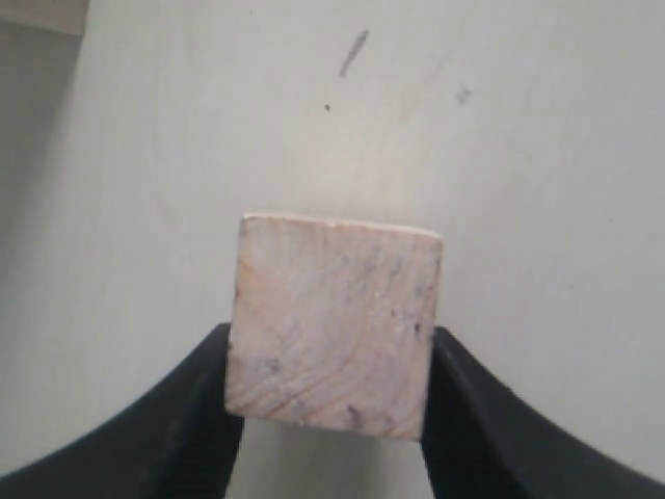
### Need depth of point 318,52 from the camera. [meters] Reply in plain English.
Depth: 0.143 metres.

### Need depth of the smallest cube seen at 333,327 from the camera. [meters] Reply in plain English.
Depth: 0.092 metres.

### Need depth of point 485,224 from the camera. [meters] Reply in plain English.
Depth: 0.145 metres.

### Need depth of point 61,395 from the camera. [meters] Reply in plain English.
Depth: 0.167 metres.

### Need depth of point 80,352 from the camera. [meters] Reply in plain English.
Depth: 0.165 metres.

### Need depth of point 61,109 from the camera. [meters] Reply in plain English.
Depth: 0.153 metres.

### Compute the depth of point 81,468 in camera coordinates. [meters] Reply in plain English.
I'd say 0.065 metres.

### From this vantage point, how far off is point 86,364 (meters)? Reply in plain English.
I'd say 0.165 metres.

